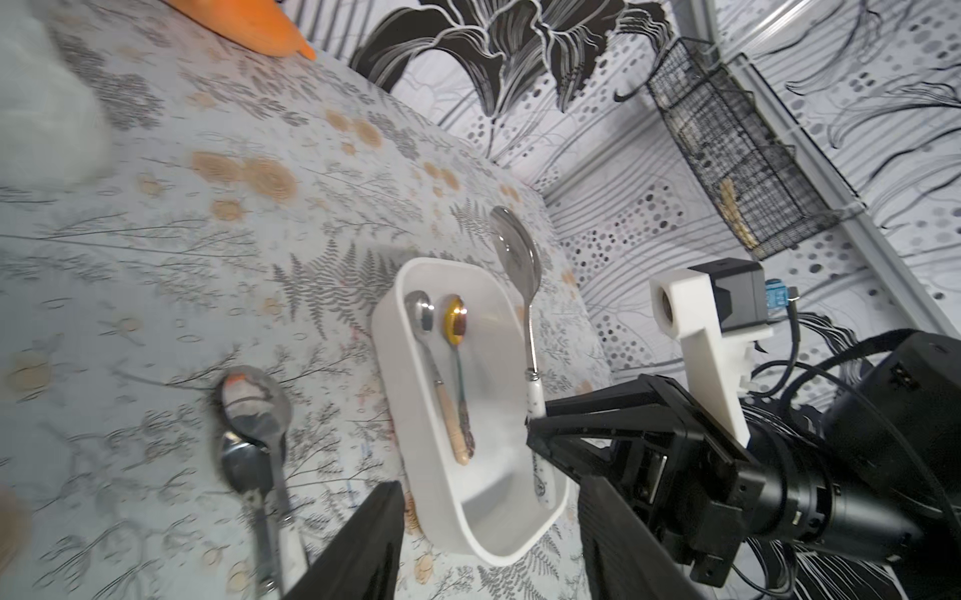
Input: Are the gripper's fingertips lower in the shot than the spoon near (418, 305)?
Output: yes
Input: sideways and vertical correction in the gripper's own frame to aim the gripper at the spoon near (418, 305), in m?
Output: left by 0.069 m, then down by 0.070 m
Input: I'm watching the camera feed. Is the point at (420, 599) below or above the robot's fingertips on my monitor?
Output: below
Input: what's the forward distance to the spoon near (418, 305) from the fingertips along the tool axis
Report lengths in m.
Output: 0.243 m
